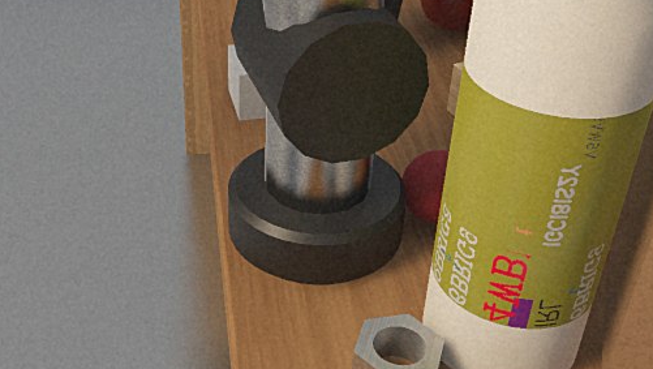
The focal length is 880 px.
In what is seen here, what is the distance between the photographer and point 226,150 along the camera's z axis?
0.58 m

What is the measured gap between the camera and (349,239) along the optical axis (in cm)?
46.3

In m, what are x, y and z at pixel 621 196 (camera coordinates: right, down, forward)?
(0.121, 0.005, 0.380)

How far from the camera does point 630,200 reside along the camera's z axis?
471mm

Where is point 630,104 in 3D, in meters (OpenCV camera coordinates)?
(0.113, -0.030, 0.345)

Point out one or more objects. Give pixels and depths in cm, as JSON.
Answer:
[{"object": "nut", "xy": [406, 346], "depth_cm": 43.7}]

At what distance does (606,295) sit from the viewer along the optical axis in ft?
1.58

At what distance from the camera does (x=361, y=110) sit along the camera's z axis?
1.400 feet

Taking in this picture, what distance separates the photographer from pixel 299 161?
17.97 inches

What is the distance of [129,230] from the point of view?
1.58 m

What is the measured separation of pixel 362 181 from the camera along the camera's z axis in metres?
0.48

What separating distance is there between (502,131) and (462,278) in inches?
3.20
